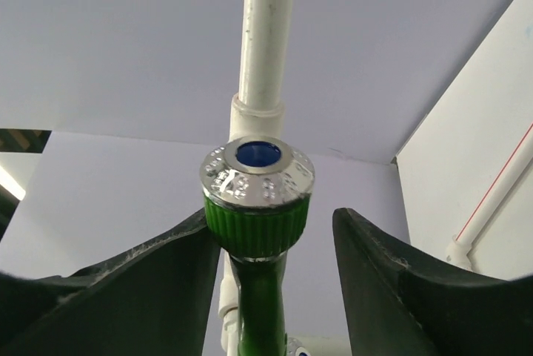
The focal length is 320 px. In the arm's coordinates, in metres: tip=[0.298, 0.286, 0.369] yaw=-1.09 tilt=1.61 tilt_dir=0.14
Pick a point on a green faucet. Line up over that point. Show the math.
Green faucet: at (256, 223)
Spot straight below the gripper: right of the image
Gap right in the image ≈ 0.032 m (measured parallel to the ground, though from here the point appears left of the landing spot)
Gap up in the image ≈ -0.047 m
Image right, in the arm's axes = (cos(yaw), sin(yaw)) = (cos(-1.09), sin(-1.09)) = (0.462, -0.887)
Image up, in the arm's axes = (-sin(yaw), cos(yaw)) = (0.887, 0.462)
Move = gap right × image right + gap up × image up = 0.032 × (0.462, -0.887) + (-0.047) × (0.887, 0.462) = (-0.027, -0.050) m
New position = tip + move = (0.298, 0.286) + (-0.027, -0.050) = (0.271, 0.236) m
Distance to move = √((-0.027)² + (-0.050)²) = 0.057 m
Lined up already (within 0.02 m)? 0.057 ≥ 0.02, so no
